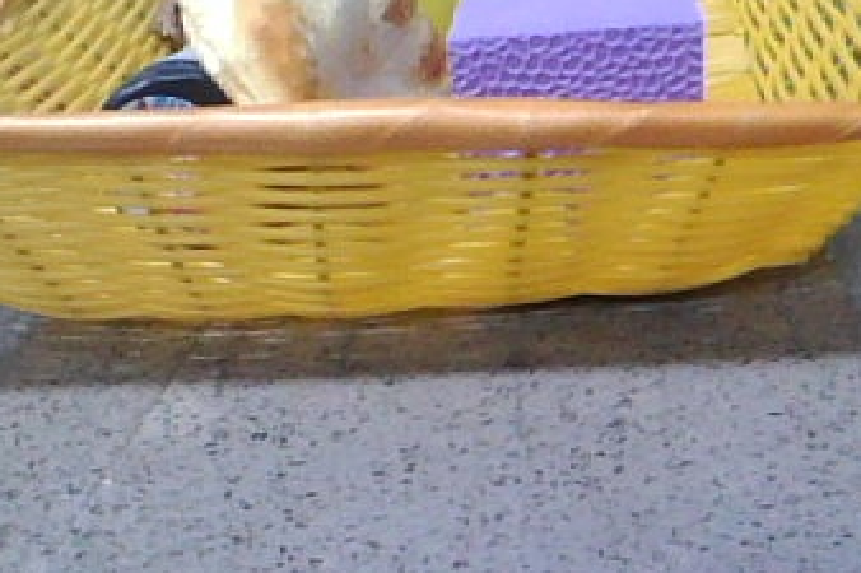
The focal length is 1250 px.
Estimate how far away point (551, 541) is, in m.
0.243
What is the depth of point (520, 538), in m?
0.243
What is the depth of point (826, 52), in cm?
38.2
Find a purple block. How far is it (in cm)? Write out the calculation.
Pixel: (579, 36)
Edges: (452, 34), (706, 34)
Size in pixels = 706 − 452 = 254 px
Physical size ≈ 5.9 cm
Depth = focal length × physical size / size in pixels = 1250 × 5.9 / 254 = 29.0 cm
